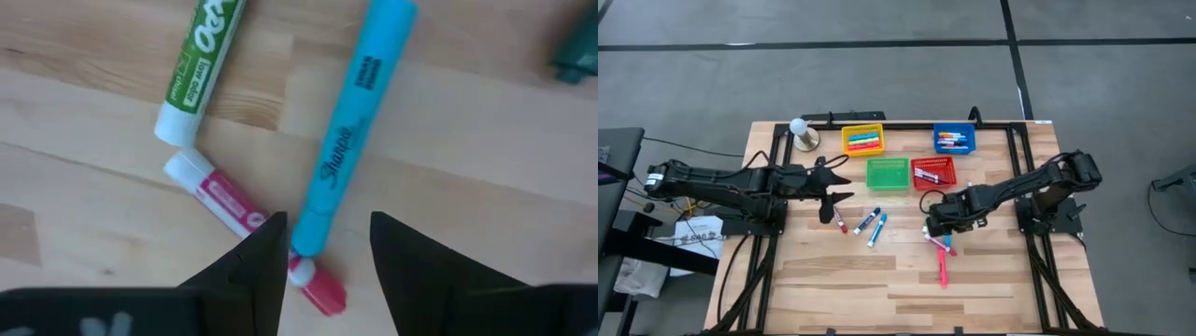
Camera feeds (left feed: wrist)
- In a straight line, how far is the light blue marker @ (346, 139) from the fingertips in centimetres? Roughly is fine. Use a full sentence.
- The Euclidean distance from the gripper fingertips to the light blue marker @ (346, 139) is 3 cm.
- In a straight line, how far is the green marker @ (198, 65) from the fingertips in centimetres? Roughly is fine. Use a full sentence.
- The Euclidean distance from the gripper fingertips to the green marker @ (198, 65) is 8 cm.
